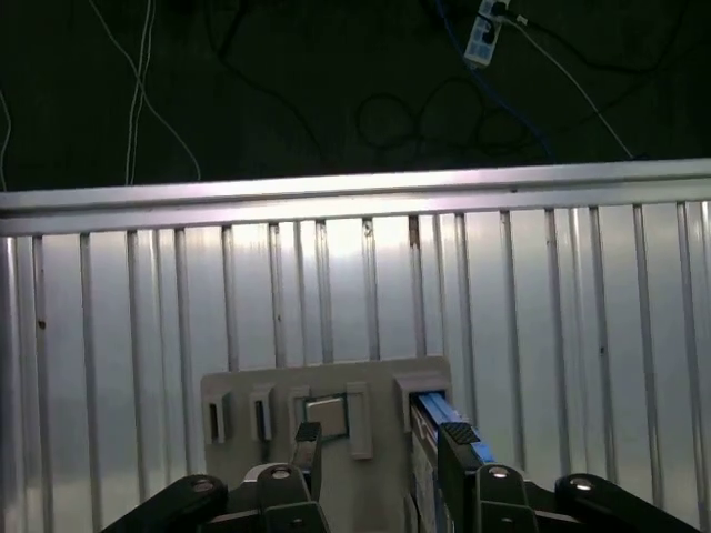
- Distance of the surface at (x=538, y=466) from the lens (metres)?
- 0.377 metres
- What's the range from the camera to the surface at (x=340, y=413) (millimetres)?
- 358 millimetres
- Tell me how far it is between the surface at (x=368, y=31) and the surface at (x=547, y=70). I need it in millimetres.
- 520 millimetres
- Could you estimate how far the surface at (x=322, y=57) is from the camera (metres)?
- 1.216 metres
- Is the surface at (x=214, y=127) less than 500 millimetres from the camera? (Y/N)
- N
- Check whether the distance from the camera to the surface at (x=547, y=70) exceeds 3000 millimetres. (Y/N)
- N
